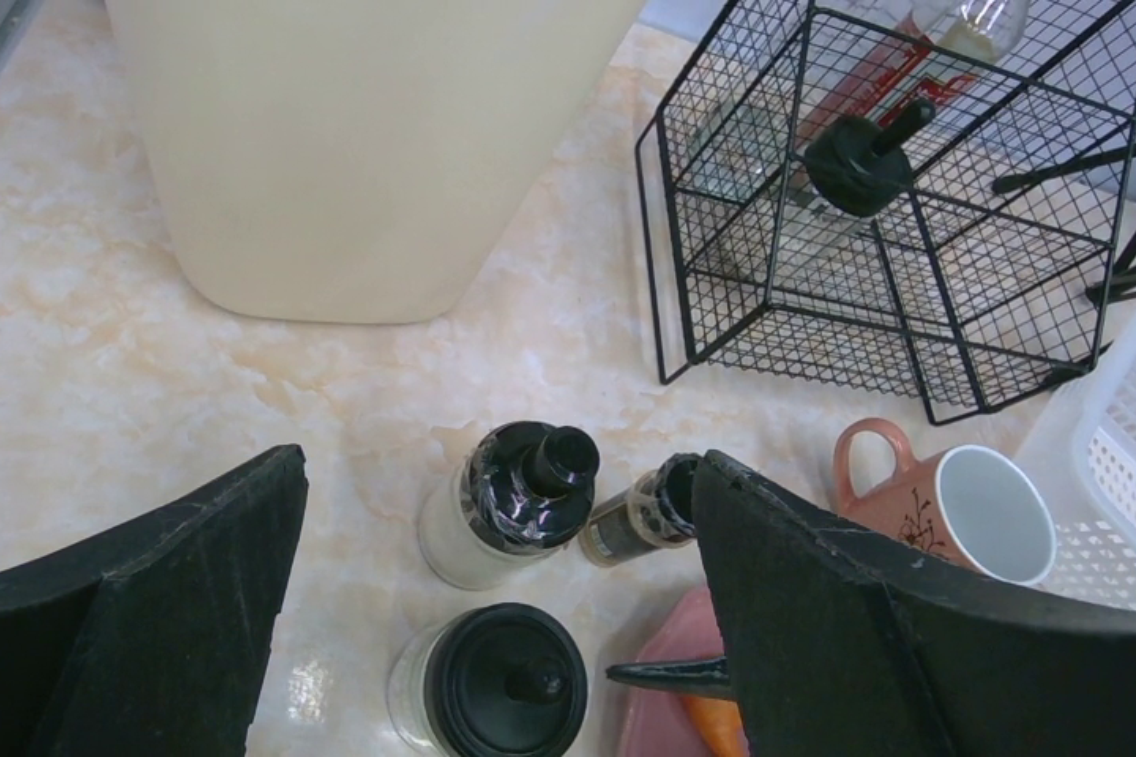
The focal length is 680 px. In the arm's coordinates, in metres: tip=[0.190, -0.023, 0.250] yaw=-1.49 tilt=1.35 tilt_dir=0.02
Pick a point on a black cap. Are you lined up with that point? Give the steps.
Black cap: at (507, 677)
Spot straight below the gripper: (358, 617)
Offset right in the picture ≈ 0.046 m
Offset up in the picture ≈ -0.035 m
Picture right, in the arm's axes = (cos(yaw), sin(yaw)) = (cos(-1.49), sin(-1.49)) = (0.081, -0.997)
Picture up, in the arm's axes = (-sin(yaw), cos(yaw)) = (0.997, 0.081)
Move = offset right · picture right + offset up · picture up = 0.046 · (0.081, -0.997) + (-0.035) · (0.997, 0.081) = (-0.031, -0.049) m
Target = tip + move = (0.190, -0.023) + (-0.031, -0.049) = (0.159, -0.072) m
Distance to move = √((-0.031)² + (-0.049)²) = 0.058 m
Lined up (within 0.02 m)? 0.058 ≥ 0.02, so no
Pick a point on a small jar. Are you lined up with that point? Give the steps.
Small jar: at (641, 524)
Spot straight below the gripper: (358, 617)
Offset right in the picture ≈ 0.129 m
Offset up in the picture ≈ 0.041 m
Picture right, in the arm's axes = (cos(yaw), sin(yaw)) = (cos(-1.49), sin(-1.49)) = (0.081, -0.997)
Picture up, in the arm's axes = (-sin(yaw), cos(yaw)) = (0.997, 0.081)
Move = offset right · picture right + offset up · picture up = 0.129 · (0.081, -0.997) + 0.041 · (0.997, 0.081) = (0.051, -0.125) m
Target = tip + move = (0.190, -0.023) + (0.051, -0.125) = (0.241, -0.148) m
Distance to move = √(0.051² + (-0.125)²) = 0.135 m
Lined up (within 0.02 m)? 0.135 ≥ 0.02, so no
